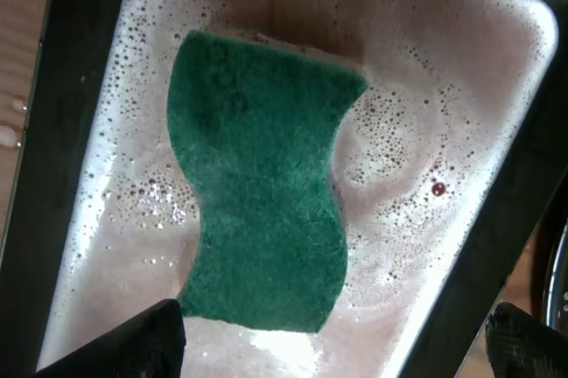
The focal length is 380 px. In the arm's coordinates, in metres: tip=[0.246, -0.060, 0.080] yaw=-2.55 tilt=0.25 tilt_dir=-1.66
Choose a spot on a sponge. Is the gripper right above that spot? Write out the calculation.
Sponge: pixel (266, 176)
Going straight down, the gripper lands at: (308, 228)
Error right in the image: about -0.017 m
Error up in the image: about 0.023 m
Image right, in the arm's axes = (cos(yaw), sin(yaw)) = (cos(-2.55), sin(-2.55)) = (-0.830, -0.558)
Image up, in the arm's axes = (-sin(yaw), cos(yaw)) = (0.558, -0.830)
Move = error right * image right + error up * image up = -0.017 * (-0.830, -0.558) + 0.023 * (0.558, -0.830) = (0.027, -0.010) m
Target = tip + move = (0.246, -0.060) + (0.027, -0.010) = (0.273, -0.070) m
Length of the move = sqrt(0.027^2 + (-0.010)^2) = 0.029 m
Lined up (within 0.02 m)? 0.029 >= 0.02, so no
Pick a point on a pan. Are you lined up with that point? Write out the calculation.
Pan: pixel (65, 128)
Going straight down, the gripper lands at: (308, 228)
Error right in the image: about -0.099 m
Error up in the image: about 0.039 m
Image right, in the arm's axes = (cos(yaw), sin(yaw)) = (cos(-2.55), sin(-2.55)) = (-0.830, -0.558)
Image up, in the arm's axes = (-sin(yaw), cos(yaw)) = (0.558, -0.830)
Move = error right * image right + error up * image up = -0.099 * (-0.830, -0.558) + 0.039 * (0.558, -0.830) = (0.104, 0.023) m
Target = tip + move = (0.246, -0.060) + (0.104, 0.023) = (0.350, -0.037) m
Length of the move = sqrt(0.104^2 + 0.023^2) = 0.107 m
Lined up (within 0.02 m)? 0.107 >= 0.02, so no
